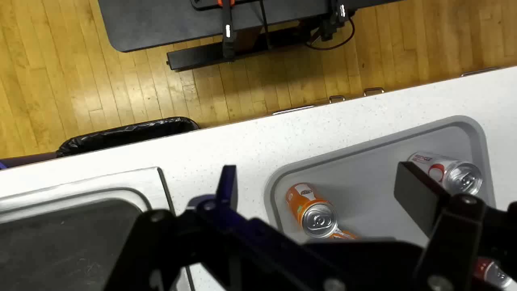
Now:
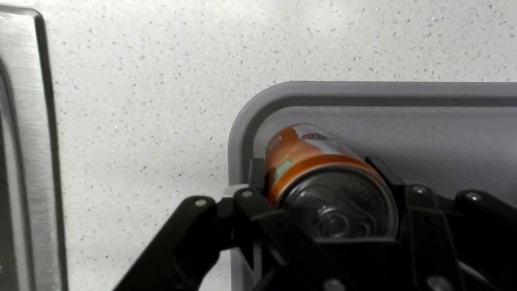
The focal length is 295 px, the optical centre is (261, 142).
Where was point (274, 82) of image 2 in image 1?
[277, 165]
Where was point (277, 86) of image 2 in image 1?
[280, 169]
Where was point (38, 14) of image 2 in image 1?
[158, 167]
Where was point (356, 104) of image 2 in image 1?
[317, 165]
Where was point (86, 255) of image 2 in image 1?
[204, 280]
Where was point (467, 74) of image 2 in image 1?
[363, 136]
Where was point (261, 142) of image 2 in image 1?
[278, 195]
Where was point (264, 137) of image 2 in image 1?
[279, 192]
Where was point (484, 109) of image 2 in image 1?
[376, 149]
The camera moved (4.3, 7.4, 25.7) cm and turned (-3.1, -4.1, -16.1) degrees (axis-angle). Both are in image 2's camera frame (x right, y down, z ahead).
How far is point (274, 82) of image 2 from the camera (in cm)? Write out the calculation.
Same point in image 1: (277, 165)
Lens distortion: small
Corrected for the turn = (277, 165) rotated by (3.1, 4.1, 16.1) degrees = (293, 156)
Shift in y = 156 - 82 = 74 px
Pixels from centre = 156 - 142 = 14 px
Depth = (focal length × move down - pixels from centre × move ahead) / shift = (295 × 7.4 - 14 × 25.7) / 74 = (2183 - 359.8) / 74 = 1823.2 / 74 = 24.6 cm
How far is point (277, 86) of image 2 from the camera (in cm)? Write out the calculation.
Same point in image 1: (280, 169)
Lens distortion: small
Corrected for the turn = (280, 169) rotated by (3.1, 4.1, 16.1) degrees = (295, 160)
Shift in y = 160 - 86 = 74 px
Pixels from centre = 160 - 142 = 18 px
Depth = (focal length × move down - pixels from centre × move ahead) / shift = (295 × 7.4 - 18 × 25.7) / 74 = (2183 - 462.6) / 74 = 1720.4 / 74 = 23.2 cm
